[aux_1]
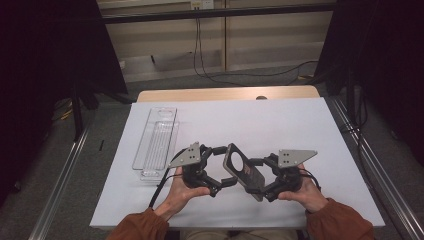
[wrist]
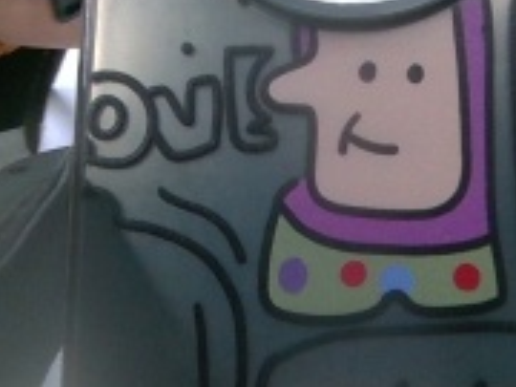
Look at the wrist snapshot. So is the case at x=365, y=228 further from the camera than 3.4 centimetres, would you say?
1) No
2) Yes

2

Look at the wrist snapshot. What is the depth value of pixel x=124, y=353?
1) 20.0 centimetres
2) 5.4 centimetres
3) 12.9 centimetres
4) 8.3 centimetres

4

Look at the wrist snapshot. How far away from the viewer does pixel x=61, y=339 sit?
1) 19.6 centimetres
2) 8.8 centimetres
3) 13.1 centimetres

2

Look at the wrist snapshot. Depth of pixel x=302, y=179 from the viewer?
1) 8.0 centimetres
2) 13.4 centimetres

1

